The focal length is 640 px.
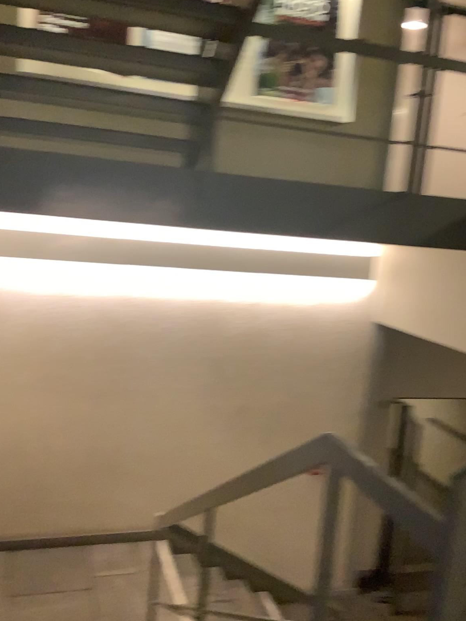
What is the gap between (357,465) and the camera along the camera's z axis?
5.88 feet

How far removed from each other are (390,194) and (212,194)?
1237 millimetres

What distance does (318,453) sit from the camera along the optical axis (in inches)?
79.4

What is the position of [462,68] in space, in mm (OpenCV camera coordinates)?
(1513, -1597, 4170)

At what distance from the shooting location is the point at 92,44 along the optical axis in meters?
3.04

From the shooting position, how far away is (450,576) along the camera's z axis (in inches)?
49.5

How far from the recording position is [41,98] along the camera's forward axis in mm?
3493

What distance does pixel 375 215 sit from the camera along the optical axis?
4.24 m

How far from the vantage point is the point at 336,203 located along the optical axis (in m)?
4.18

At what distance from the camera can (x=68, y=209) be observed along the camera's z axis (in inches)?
148

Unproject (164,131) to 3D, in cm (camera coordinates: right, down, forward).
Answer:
(-39, -102, 366)

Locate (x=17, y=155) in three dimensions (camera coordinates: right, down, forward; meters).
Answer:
(-1.20, -0.86, 3.61)

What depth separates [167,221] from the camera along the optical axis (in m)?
3.93

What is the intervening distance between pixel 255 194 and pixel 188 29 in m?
1.25

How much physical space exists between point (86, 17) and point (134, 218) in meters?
1.25
